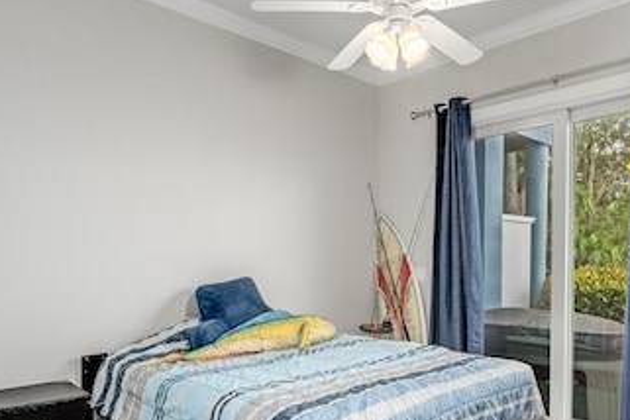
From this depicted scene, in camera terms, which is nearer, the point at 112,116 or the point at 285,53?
the point at 112,116

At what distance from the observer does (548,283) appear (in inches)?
139

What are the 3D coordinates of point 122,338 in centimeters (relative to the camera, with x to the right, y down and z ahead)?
(-112, 77, 318)

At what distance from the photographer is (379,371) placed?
94.0 inches

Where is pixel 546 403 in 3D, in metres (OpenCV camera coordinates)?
(1.63, 1.36, 3.49)

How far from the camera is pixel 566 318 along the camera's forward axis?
11.1 ft

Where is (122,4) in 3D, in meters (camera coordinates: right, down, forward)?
(-1.11, -1.19, 3.37)

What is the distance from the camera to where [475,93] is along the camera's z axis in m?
4.02

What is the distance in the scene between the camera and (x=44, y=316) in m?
2.93

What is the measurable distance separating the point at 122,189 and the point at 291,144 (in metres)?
1.34

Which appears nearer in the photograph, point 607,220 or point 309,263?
point 607,220

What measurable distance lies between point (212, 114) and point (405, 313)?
2061 mm

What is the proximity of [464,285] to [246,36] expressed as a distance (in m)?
2.38

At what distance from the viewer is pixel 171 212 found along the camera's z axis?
11.3 ft

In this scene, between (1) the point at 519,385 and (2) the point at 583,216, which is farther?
(2) the point at 583,216

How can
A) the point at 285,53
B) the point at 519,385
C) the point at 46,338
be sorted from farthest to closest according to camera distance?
the point at 285,53
the point at 46,338
the point at 519,385

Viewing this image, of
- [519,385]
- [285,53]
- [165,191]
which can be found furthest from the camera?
[285,53]

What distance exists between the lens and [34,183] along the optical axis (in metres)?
2.97

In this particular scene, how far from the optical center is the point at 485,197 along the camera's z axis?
3989mm

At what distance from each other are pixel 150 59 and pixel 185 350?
5.83 ft

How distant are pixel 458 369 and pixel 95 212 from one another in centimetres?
218

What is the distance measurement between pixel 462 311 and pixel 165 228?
7.10 ft

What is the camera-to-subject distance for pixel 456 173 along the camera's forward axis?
394cm
